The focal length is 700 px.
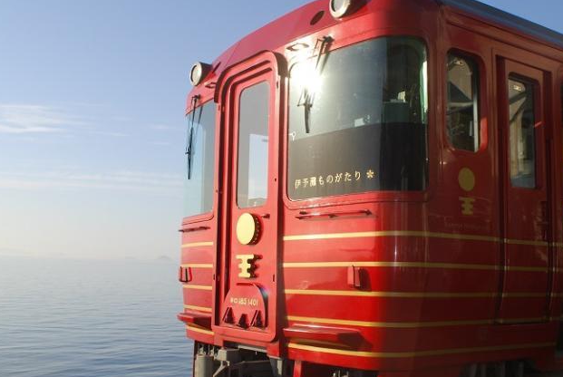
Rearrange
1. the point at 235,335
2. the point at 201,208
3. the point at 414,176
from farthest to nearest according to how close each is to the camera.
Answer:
the point at 201,208, the point at 235,335, the point at 414,176

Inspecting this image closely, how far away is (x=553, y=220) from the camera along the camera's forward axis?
16.4 feet

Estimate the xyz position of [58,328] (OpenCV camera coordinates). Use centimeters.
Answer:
(-841, 528, 2648)

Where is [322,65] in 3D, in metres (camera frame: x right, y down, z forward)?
(0.27, -0.82, 4.67)

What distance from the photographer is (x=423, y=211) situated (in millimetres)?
4138

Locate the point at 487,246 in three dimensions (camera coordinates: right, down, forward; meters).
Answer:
(1.32, 0.37, 4.50)

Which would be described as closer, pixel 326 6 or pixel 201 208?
pixel 326 6

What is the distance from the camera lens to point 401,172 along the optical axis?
416 centimetres

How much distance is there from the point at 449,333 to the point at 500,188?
1.06 m

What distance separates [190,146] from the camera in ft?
20.7

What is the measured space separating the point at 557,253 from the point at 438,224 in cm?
132

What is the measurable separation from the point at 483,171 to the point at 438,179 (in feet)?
1.61

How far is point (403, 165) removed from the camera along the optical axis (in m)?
4.17

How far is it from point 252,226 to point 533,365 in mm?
2235

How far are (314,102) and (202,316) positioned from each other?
2072 millimetres

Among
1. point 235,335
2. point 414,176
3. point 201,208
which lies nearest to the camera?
point 414,176

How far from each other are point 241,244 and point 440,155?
1.63 m

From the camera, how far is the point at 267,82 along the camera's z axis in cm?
524

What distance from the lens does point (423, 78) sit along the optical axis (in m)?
4.33

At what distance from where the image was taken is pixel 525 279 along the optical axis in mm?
4776

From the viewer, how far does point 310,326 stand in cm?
444

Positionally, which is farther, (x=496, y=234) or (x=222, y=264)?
(x=222, y=264)

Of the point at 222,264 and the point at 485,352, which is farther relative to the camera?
the point at 222,264
